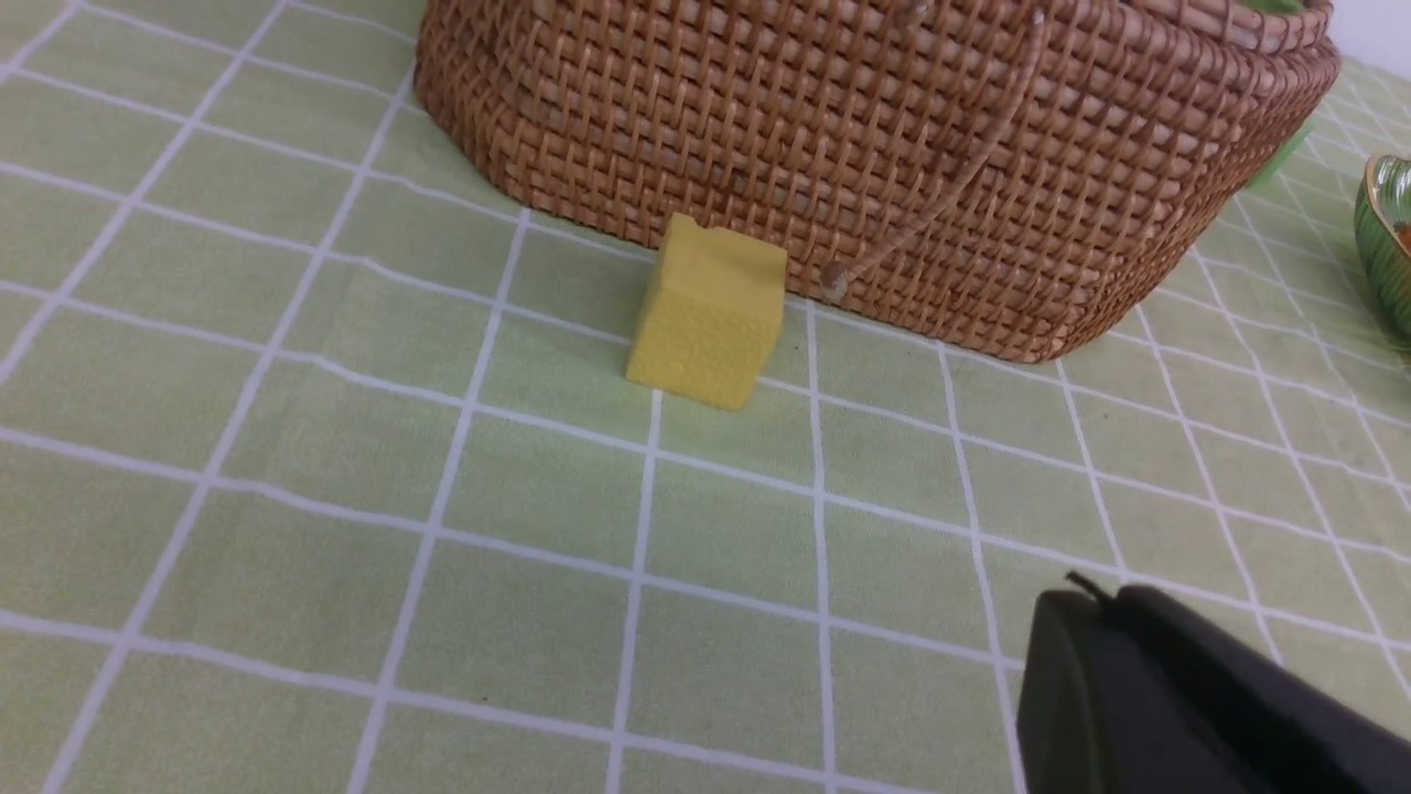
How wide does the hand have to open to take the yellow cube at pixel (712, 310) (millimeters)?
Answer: Probably around 35 mm.
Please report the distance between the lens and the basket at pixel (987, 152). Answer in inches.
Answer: It's 10.7 in away.
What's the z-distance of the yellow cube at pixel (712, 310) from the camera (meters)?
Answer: It's 0.252 m away.
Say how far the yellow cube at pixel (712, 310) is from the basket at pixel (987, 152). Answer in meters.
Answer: 0.089 m
